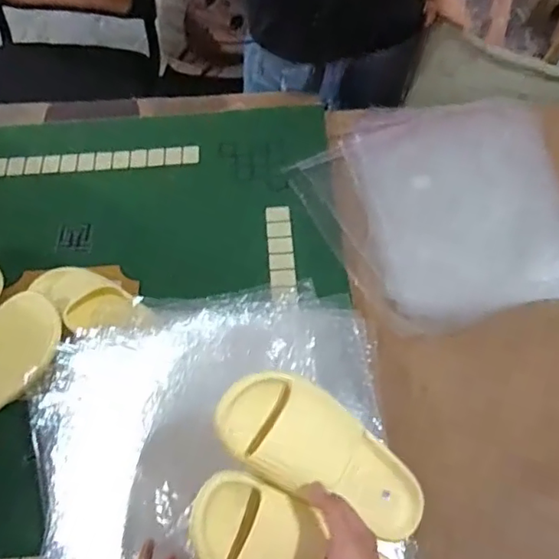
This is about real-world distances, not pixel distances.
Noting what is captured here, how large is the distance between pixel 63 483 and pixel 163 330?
0.744 feet

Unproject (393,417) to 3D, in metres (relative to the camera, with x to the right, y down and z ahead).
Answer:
(0.152, 0.185, 0.723)

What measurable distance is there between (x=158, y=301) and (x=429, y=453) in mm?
422

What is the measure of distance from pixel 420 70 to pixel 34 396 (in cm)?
84.2

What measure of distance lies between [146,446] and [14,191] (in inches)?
20.99

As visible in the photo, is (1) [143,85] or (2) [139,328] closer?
(2) [139,328]

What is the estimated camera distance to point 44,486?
0.624m

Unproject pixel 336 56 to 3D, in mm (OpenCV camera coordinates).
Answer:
(103, -400, 1024)

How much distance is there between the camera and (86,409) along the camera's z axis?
0.666m

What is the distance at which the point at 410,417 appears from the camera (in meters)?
0.717

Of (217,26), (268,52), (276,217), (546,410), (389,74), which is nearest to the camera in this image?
(546,410)

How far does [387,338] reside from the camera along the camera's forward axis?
0.751 meters

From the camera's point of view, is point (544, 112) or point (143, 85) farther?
point (143, 85)

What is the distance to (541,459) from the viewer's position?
0.675 meters

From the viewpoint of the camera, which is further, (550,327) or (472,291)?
(472,291)

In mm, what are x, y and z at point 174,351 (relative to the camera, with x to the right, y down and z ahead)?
(-139, 98, 729)

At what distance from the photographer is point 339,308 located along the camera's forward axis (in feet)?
2.580

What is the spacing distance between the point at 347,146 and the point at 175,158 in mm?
292

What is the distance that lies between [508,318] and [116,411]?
0.518 metres

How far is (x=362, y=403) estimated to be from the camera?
2.330 feet

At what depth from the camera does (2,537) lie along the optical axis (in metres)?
0.668

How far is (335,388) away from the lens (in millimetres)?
720

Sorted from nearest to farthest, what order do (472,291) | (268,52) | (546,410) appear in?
(546,410)
(472,291)
(268,52)
